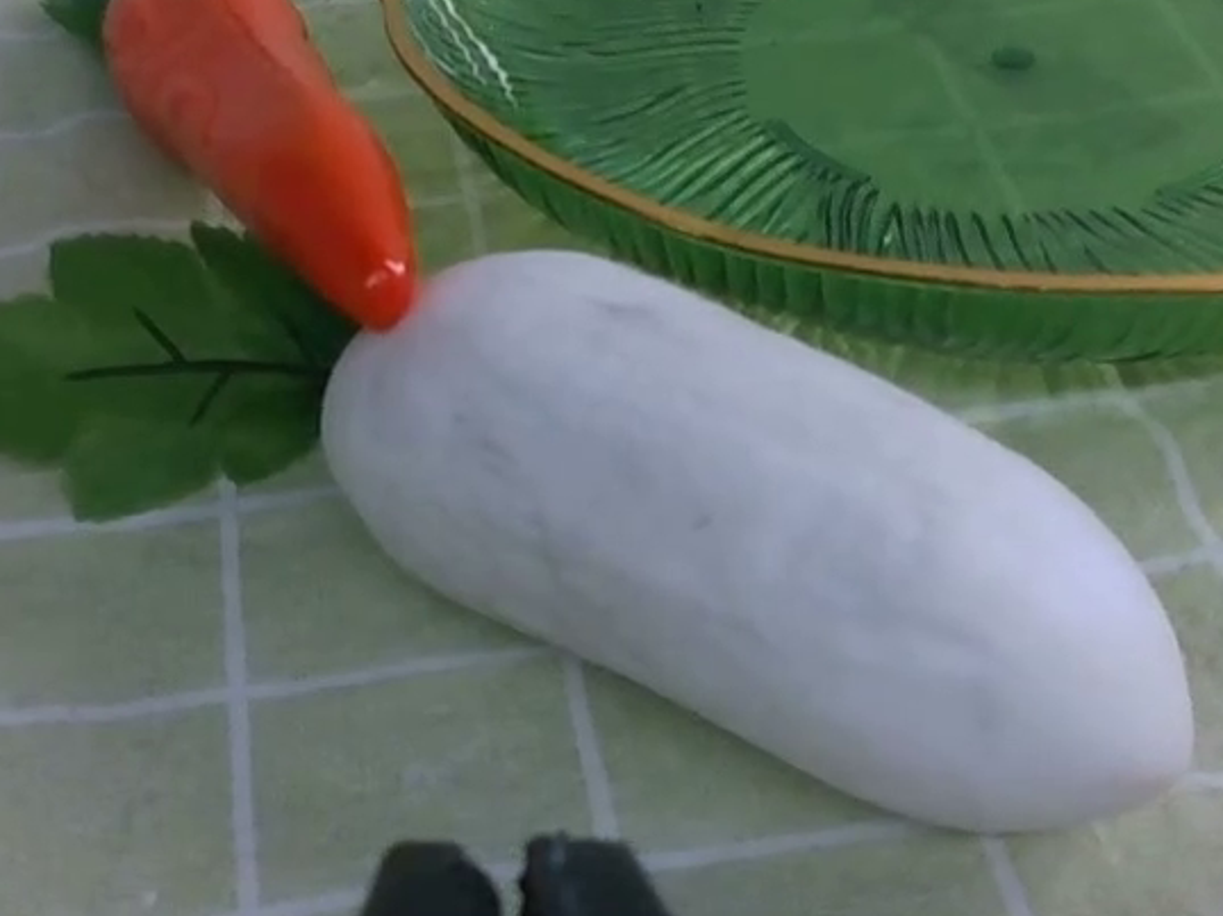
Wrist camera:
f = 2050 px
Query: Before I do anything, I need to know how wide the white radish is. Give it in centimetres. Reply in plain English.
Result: My estimate is 4.9 centimeters.
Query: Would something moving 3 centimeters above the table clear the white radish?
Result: no
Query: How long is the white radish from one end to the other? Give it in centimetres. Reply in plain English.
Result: around 12.2 centimeters
